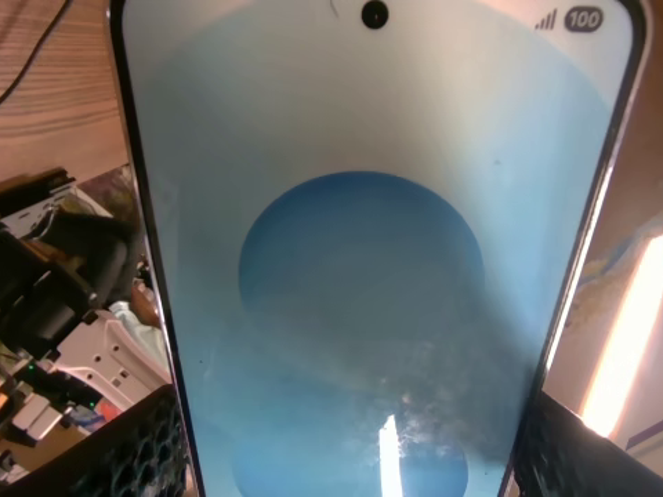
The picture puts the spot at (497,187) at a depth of 66 mm.
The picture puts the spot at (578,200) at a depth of 66 mm.
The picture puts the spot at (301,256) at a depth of 75 mm.
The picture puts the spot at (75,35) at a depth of 381 mm.
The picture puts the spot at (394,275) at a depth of 75 mm.
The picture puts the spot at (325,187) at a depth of 69 mm.
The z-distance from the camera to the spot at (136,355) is 463 mm.
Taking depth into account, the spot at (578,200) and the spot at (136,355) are 476 mm apart.
